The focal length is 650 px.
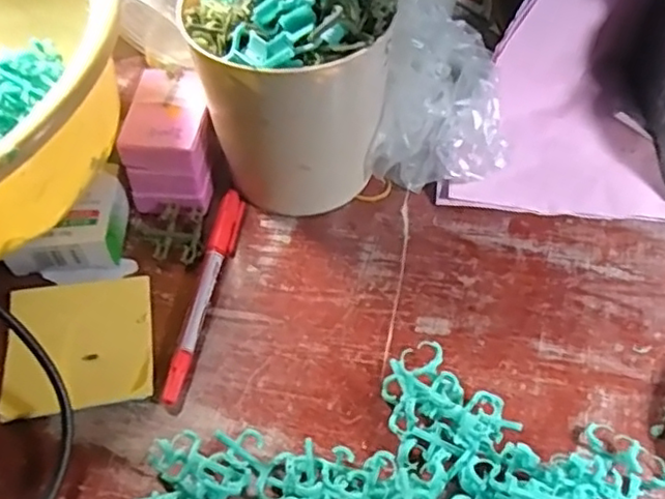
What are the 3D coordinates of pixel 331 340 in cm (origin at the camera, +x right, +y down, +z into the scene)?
(0.0, 4.9, 35.6)

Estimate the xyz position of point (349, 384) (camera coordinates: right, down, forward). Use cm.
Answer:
(0.9, 7.0, 33.9)

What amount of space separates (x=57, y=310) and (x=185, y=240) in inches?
3.20

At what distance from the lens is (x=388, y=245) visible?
397mm

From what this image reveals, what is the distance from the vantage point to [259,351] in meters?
0.352

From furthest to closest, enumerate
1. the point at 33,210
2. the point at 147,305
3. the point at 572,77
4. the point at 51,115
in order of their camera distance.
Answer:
the point at 572,77
the point at 147,305
the point at 33,210
the point at 51,115

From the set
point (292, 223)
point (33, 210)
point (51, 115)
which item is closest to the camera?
point (51, 115)

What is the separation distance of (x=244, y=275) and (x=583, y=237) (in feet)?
0.675

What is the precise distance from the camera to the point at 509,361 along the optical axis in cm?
34.7

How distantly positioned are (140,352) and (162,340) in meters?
0.014

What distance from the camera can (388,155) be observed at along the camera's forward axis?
1.301ft

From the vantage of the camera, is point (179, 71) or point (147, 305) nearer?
point (147, 305)

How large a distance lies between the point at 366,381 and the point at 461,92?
185mm

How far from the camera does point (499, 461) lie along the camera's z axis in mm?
299

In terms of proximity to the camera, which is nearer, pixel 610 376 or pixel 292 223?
pixel 610 376

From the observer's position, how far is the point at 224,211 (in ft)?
1.312

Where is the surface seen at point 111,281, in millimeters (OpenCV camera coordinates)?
(-128, 18, 377)

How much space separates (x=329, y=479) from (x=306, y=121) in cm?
17.8

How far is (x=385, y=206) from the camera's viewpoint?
41.7 cm

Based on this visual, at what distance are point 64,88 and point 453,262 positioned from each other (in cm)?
22.9

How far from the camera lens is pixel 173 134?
371mm

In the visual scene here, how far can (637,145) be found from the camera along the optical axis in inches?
17.40

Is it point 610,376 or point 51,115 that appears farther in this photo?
point 610,376
